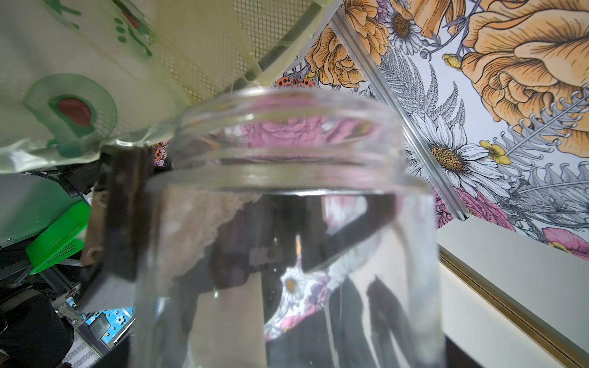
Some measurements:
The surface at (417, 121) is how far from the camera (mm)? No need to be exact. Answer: 694 mm
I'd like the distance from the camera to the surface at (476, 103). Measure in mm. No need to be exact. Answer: 450 mm
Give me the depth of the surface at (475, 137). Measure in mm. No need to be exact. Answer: 519 mm
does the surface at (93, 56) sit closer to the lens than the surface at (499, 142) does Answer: yep
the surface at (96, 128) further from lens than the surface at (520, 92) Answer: nope
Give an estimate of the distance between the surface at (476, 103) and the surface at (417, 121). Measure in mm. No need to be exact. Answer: 247 mm
